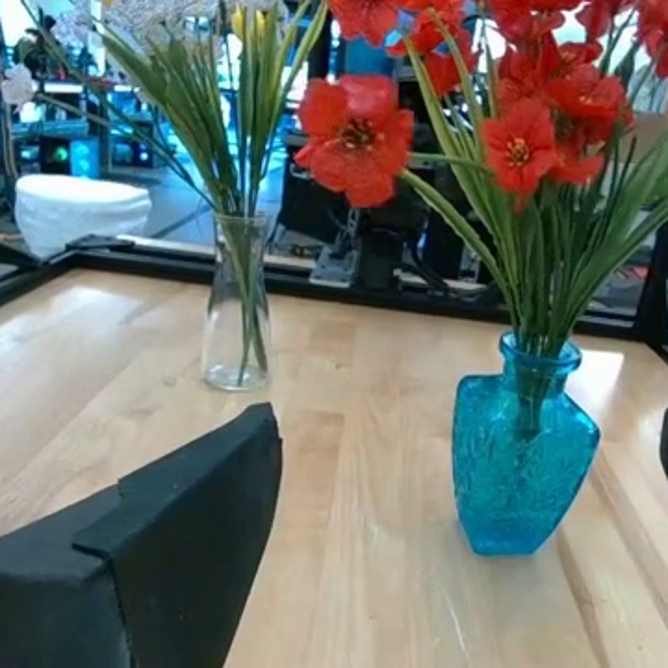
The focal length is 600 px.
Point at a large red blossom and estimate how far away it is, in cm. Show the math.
Pixel: (359, 128)
Edges: (308, 137), (408, 144)
Apparent size = √((408 − 308)² + (144 − 137)²) = 100 px
True size ≈ 4.3 cm
Depth = focal length × true size ÷ apparent size = 600 × 4.3 ÷ 100 = 25.8 cm
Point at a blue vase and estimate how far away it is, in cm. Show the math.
Pixel: (527, 435)
Edges: (453, 443), (596, 443)
Apparent size = 596 − 453 = 143 px
True size ≈ 7.9 cm
Depth = focal length × true size ÷ apparent size = 600 × 7.9 ÷ 143 = 33.1 cm
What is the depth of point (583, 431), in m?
0.325
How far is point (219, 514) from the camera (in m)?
0.080
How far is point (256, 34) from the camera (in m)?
0.414
